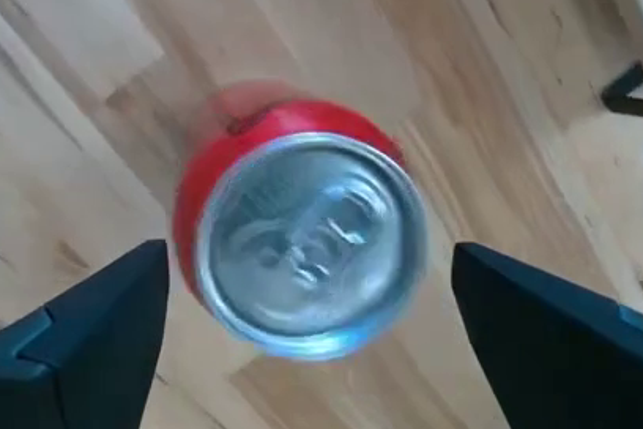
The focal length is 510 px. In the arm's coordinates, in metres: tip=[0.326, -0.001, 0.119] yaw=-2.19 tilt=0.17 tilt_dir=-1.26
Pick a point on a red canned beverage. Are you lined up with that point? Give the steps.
Red canned beverage: at (300, 227)
Spot straight below the gripper: (306, 225)
Gap right in the picture ~ -0.002 m
Gap up in the picture ~ 0.000 m
Picture right, in the arm's axes = (cos(yaw), sin(yaw)) = (cos(-2.19), sin(-2.19)) = (-0.580, -0.814)
Picture up, in the arm's axes = (-sin(yaw), cos(yaw)) = (0.814, -0.580)
Move = gap right * picture right + gap up * picture up = -0.002 * (-0.580, -0.814) + 0.000 * (0.814, -0.580) = (0.001, 0.002) m
New position = tip + move = (0.326, -0.001) + (0.001, 0.002) = (0.327, 0.001) m
Length of the move = sqrt(0.001**2 + 0.002**2) = 0.002 m
Lined up (within 0.02 m)? 0.002 < 0.02, so yes
